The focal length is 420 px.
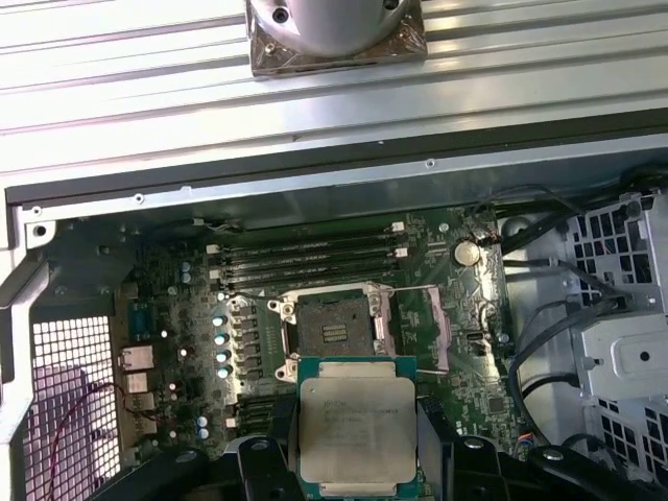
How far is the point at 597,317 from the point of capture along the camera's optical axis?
25.8 centimetres

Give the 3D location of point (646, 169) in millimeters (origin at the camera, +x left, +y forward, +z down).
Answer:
(-208, 270, -57)

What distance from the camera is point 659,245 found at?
0.26 m

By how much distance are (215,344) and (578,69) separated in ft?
1.31

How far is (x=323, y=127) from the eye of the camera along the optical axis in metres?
0.37

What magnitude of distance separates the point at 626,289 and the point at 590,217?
62 millimetres

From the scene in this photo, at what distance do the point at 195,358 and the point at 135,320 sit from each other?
2.22 inches

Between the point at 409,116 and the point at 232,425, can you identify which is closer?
the point at 232,425

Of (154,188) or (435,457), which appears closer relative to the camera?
(435,457)

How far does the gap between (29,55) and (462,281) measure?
0.44 m

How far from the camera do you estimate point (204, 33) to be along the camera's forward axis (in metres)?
0.39

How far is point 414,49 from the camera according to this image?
36.5 cm

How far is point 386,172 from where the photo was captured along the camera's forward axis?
0.19m

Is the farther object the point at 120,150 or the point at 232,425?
the point at 120,150

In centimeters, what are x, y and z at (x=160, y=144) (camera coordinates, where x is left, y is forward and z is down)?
(15.5, 37.4, -10.0)

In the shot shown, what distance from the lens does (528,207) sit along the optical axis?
352 millimetres

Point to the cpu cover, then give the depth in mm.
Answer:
(433, 329), 334 mm

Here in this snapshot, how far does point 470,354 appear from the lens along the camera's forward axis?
0.33 meters
